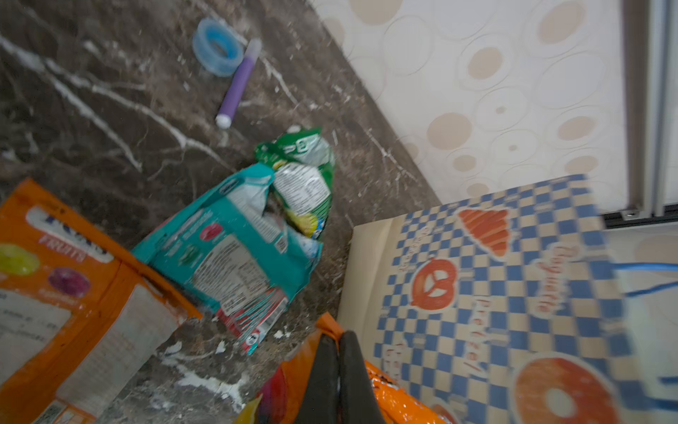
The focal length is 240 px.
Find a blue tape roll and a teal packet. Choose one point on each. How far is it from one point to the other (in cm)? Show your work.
Blue tape roll: at (217, 49), depth: about 27.4 cm
Teal packet: at (229, 251), depth: about 20.9 cm
Difference in the image plane: about 21.3 cm
Depth difference = 27.4 - 20.9 = 6.5 cm
Total distance = sqrt(difference in the image plane^2 + depth difference^2) = sqrt(21.3^2 + 6.5^2) = 22.3 cm
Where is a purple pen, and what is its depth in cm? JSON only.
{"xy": [227, 111], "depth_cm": 26.0}
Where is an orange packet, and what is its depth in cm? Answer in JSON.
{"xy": [90, 311], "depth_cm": 13.4}
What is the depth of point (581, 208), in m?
0.180
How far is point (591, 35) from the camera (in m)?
0.398
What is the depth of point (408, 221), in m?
0.315
